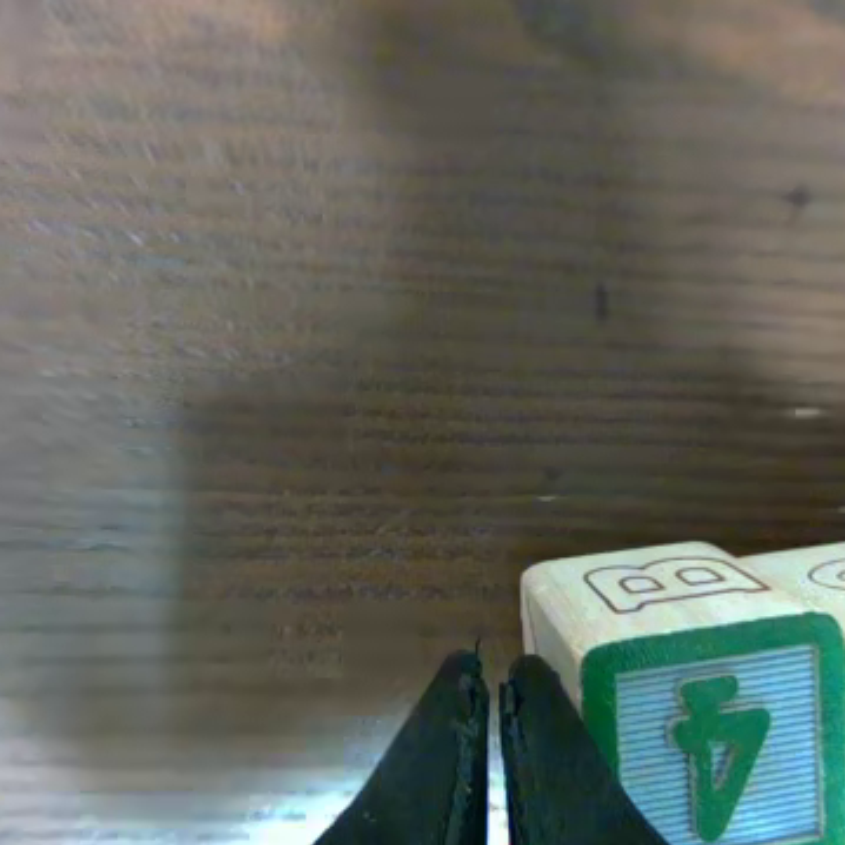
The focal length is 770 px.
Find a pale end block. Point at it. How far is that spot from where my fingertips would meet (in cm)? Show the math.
Where the fingertips would meet: at (491, 696), depth ≈ 9.5 cm
Pale end block: at (695, 660), depth ≈ 8.0 cm
Ahead = object depth − fingertip depth = 8.0 − 9.5 = -1.5 cm
Right of the fingertips ≈ 2.2 cm
Down from the fingertips ≈ -0.9 cm
Distance = √(ahead² + right² + down²) = √((-1.5)² + 2.2² + (-0.9)²) = 2.8 cm
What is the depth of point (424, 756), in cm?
6.7
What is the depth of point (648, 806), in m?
0.080
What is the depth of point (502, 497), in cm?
11.6
